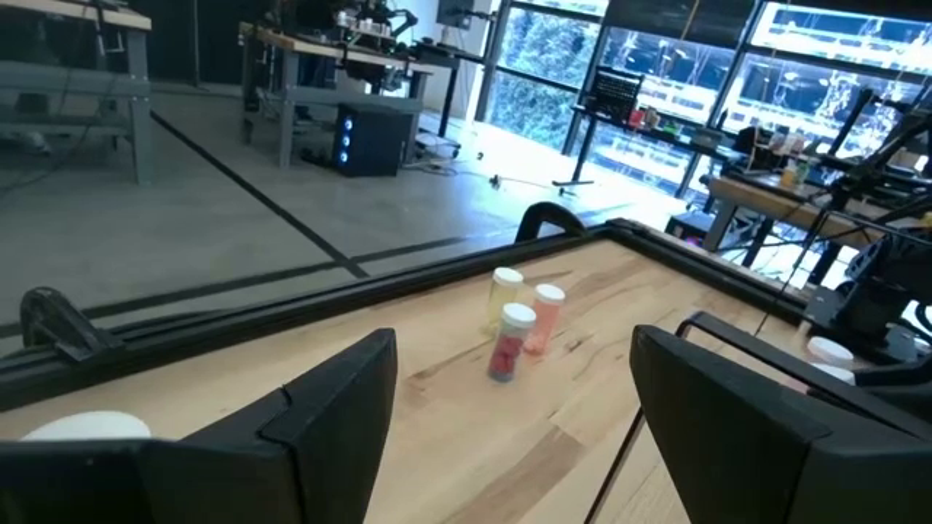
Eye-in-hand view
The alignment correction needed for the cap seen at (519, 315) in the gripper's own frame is 1.1 inches right and 4.2 inches down.
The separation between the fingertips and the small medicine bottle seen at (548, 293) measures 12.5 inches.
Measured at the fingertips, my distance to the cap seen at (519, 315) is 10.3 inches.
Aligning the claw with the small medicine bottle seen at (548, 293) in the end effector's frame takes 2.3 inches right and 4.4 inches down.
